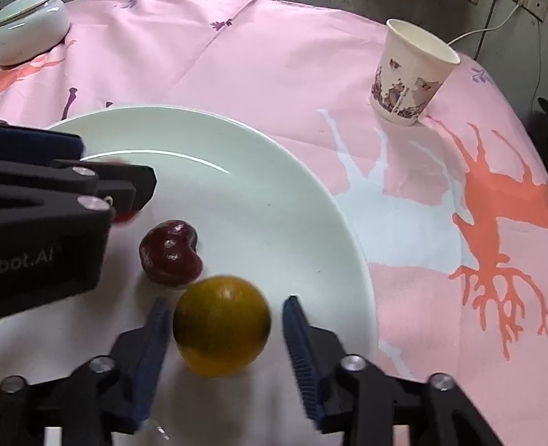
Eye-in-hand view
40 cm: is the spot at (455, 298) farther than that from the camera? No
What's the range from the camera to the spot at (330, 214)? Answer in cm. 15.5 cm
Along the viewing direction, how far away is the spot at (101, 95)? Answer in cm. 23.9 cm
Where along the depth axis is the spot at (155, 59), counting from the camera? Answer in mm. 284 mm
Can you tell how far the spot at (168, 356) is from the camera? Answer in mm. 129 mm
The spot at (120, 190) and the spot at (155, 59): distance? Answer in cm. 26.4 cm
